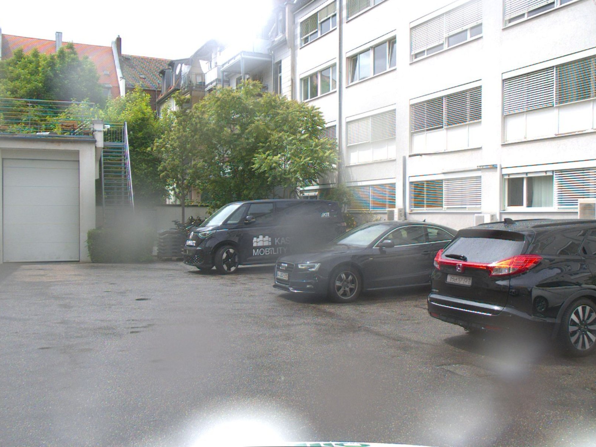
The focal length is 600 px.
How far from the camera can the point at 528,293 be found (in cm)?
642

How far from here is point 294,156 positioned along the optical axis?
2758cm

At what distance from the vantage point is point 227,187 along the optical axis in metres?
28.8

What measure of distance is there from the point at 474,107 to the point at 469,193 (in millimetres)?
2995

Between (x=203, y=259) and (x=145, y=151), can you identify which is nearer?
(x=203, y=259)

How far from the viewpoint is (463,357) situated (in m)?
6.71

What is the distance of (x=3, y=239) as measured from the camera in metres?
20.0

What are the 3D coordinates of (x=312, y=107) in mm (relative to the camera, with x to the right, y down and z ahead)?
(716, -5388, 29162)

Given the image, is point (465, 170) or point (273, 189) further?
point (273, 189)

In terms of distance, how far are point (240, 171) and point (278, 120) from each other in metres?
2.99

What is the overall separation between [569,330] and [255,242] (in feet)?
34.1

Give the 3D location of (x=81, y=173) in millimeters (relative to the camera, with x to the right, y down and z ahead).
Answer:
(-7312, -1631, 20226)

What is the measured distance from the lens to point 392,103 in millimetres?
26439

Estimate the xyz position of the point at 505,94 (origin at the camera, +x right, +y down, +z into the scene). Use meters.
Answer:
(7.08, -4.21, 20.62)

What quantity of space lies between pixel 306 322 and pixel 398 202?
1783cm

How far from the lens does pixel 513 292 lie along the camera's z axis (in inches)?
256

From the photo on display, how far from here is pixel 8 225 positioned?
20165mm

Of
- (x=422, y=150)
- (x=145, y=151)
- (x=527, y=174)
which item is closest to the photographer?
(x=527, y=174)

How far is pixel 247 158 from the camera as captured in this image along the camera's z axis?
28178 millimetres

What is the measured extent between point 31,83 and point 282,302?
141 feet

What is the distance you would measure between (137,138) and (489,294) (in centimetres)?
2773

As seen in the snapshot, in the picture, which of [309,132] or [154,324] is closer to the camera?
[154,324]

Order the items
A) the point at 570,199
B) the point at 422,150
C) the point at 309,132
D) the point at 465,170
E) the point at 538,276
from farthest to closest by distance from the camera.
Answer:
the point at 309,132
the point at 422,150
the point at 465,170
the point at 570,199
the point at 538,276
